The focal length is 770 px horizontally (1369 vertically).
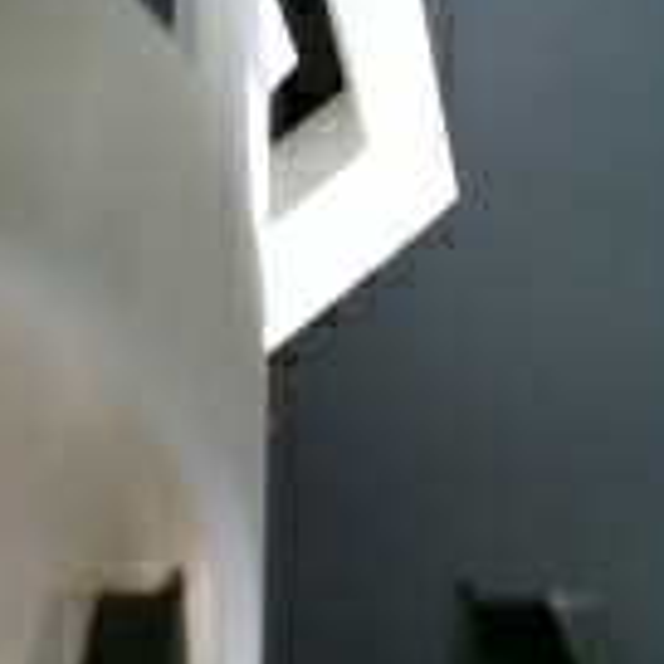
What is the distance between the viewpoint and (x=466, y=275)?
260 millimetres

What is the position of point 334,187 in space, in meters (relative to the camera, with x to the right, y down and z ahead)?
(0.001, -0.022, 0.209)

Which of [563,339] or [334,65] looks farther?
[563,339]

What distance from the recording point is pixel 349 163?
20.8cm

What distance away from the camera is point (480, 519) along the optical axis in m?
0.29

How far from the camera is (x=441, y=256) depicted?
0.840 ft

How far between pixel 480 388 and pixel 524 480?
0.03 metres

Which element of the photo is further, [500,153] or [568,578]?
[568,578]

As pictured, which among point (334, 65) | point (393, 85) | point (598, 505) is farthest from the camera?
point (598, 505)

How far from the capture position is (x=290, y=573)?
0.28 m

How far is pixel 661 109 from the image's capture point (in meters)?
0.26

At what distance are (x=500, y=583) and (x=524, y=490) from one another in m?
0.02

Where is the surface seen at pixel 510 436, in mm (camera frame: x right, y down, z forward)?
(63, 21, 281)

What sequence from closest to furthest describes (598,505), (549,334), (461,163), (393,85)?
(393,85), (461,163), (549,334), (598,505)

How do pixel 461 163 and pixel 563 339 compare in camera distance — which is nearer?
pixel 461 163

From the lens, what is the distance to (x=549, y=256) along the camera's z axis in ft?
0.87

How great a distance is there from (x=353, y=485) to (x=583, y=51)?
0.11 metres

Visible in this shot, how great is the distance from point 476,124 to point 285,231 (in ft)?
0.23

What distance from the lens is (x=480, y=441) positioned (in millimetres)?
279

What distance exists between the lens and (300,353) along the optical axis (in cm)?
25.5

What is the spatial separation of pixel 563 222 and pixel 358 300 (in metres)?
0.07

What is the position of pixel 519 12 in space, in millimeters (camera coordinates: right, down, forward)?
(57, -55, 239)

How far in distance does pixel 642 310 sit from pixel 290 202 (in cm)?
13.6
